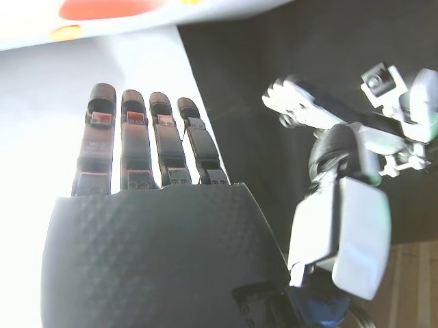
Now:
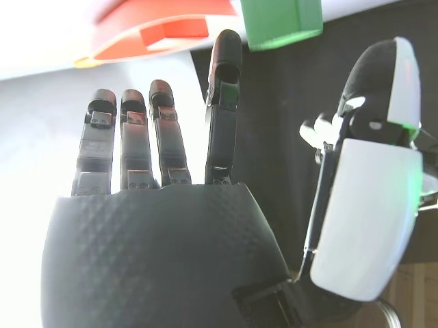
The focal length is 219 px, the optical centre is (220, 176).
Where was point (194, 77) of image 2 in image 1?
[183, 55]
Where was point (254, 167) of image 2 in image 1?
[251, 149]
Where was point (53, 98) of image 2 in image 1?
[31, 74]
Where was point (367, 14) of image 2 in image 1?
out of view
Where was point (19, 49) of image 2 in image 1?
out of view
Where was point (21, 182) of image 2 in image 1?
[1, 163]
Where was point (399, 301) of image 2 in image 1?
[404, 284]
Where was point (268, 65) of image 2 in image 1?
[260, 40]
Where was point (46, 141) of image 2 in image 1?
[26, 120]
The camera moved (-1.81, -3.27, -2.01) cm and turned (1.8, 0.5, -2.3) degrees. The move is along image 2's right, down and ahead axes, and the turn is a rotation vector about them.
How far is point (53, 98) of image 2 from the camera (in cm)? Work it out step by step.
In image 1: (31, 74)
Lens distortion: too large to triangulate
Depth ≈ 35.1 cm
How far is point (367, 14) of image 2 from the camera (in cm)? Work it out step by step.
In image 1: out of view, so can't triangulate
Depth ≈ 48.0 cm
